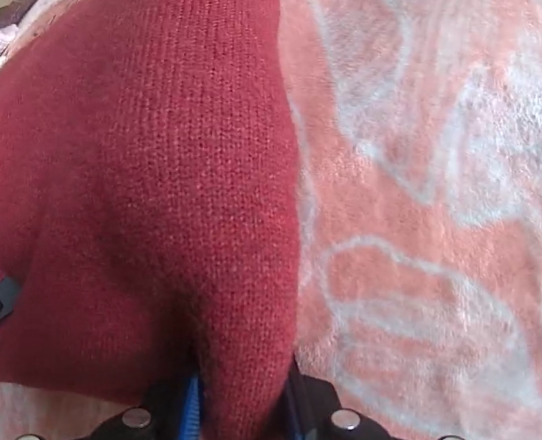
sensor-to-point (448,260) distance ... 95 mm
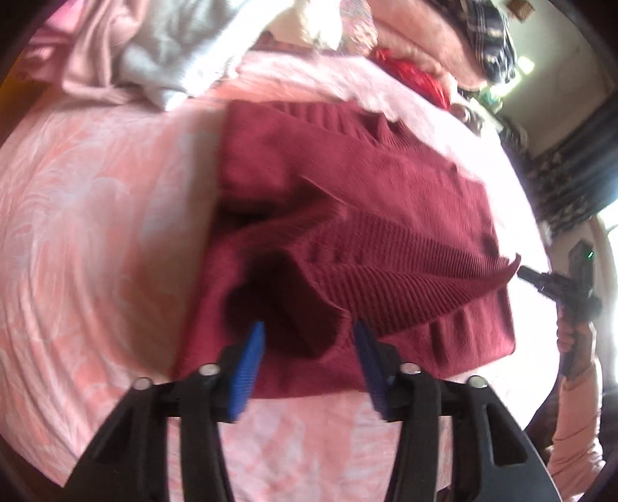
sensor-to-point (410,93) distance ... 499 mm
